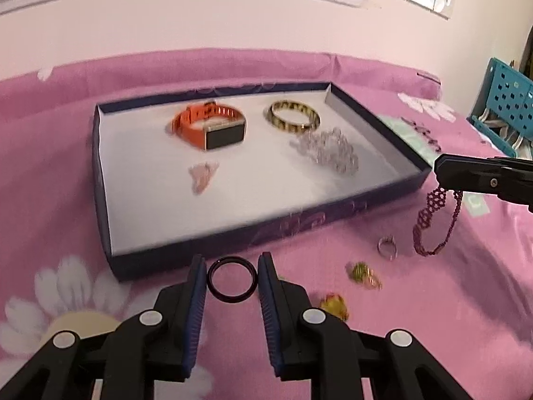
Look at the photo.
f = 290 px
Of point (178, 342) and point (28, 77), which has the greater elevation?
point (178, 342)
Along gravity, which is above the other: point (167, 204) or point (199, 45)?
point (199, 45)
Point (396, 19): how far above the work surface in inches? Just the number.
5.1
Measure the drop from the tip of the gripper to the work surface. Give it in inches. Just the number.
1.9
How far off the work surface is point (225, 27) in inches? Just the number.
2.6
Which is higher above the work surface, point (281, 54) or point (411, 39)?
point (411, 39)
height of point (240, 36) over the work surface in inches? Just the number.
2.1
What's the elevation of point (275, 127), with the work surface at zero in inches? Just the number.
0.0
